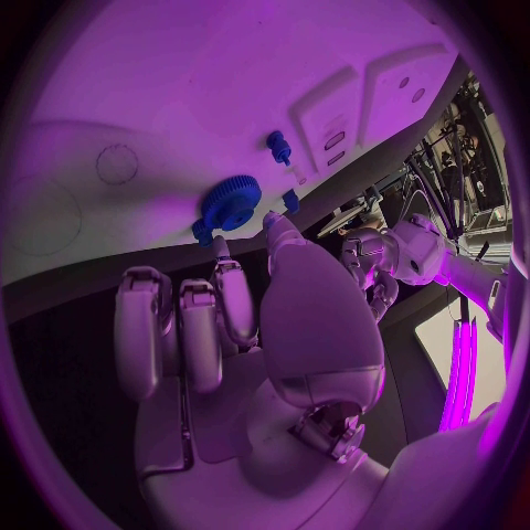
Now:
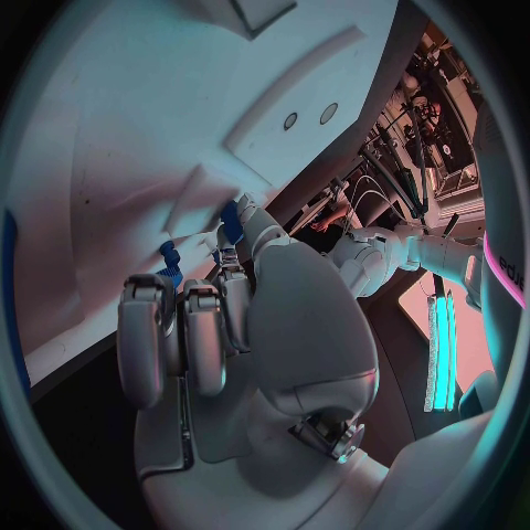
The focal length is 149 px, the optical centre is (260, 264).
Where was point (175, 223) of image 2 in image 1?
[308, 104]
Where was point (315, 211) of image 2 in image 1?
[345, 218]
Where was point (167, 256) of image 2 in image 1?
[277, 144]
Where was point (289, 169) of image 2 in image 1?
[375, 134]
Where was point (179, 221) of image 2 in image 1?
[314, 104]
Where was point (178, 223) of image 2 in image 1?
[312, 106]
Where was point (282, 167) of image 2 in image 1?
[375, 125]
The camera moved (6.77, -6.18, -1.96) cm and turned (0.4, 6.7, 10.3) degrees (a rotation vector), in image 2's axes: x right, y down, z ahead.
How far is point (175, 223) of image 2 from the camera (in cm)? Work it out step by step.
Match in image 1: (308, 104)
Lens distortion: too large to triangulate
Estimated depth ≈ 9.4 cm
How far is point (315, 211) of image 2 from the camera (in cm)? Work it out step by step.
Match in image 1: (345, 218)
Lens distortion: too large to triangulate
Estimated depth ≈ 144.2 cm
